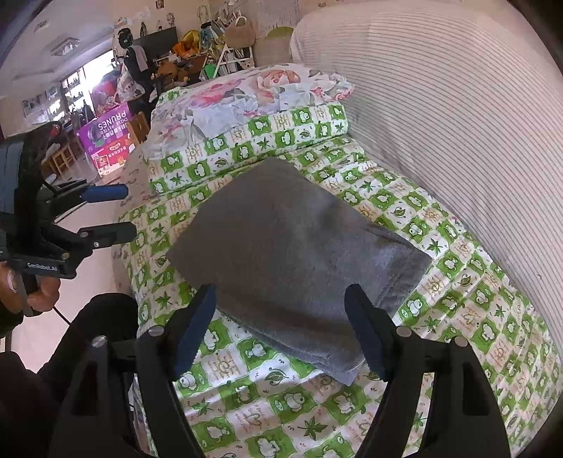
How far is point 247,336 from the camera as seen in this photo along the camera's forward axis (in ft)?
0.767

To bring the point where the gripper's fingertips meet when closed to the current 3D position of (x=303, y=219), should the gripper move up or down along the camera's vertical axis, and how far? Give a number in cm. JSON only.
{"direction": "up", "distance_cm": 5.3}

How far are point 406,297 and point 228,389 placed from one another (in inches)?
8.71

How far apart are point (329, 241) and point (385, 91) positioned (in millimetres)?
379

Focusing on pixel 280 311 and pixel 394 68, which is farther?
pixel 394 68

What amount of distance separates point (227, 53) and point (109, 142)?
133.5 centimetres

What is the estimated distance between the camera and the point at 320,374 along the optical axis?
205 millimetres

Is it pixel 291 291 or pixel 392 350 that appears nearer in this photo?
pixel 392 350

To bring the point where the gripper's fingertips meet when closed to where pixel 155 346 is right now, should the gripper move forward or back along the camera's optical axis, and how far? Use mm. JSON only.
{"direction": "back", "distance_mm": 67}

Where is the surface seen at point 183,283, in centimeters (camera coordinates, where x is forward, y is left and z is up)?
(28.6, 13.9, -7.2)

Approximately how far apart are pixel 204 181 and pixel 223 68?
1402 millimetres

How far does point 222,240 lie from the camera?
0.273m

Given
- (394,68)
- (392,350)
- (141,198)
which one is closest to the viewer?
(392,350)

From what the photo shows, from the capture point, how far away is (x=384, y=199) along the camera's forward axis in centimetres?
33.0

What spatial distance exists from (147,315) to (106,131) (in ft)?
6.775

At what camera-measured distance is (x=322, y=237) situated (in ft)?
0.809

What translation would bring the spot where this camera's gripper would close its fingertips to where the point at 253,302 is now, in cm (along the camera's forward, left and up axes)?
(9.1, 2.9, -3.7)

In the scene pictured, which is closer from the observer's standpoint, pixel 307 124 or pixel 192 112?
pixel 192 112

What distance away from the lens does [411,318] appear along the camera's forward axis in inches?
8.90

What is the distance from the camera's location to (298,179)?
1.018 feet

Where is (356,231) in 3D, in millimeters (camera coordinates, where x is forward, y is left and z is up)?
(246, -92, 1)

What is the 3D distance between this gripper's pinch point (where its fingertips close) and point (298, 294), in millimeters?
94

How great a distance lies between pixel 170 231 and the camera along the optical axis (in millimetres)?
345

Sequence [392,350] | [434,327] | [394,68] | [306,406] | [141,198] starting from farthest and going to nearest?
1. [141,198]
2. [394,68]
3. [434,327]
4. [306,406]
5. [392,350]

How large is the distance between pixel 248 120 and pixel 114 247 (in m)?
0.426

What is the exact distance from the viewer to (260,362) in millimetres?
213

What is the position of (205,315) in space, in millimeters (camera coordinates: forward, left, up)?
(96, 36, -40)
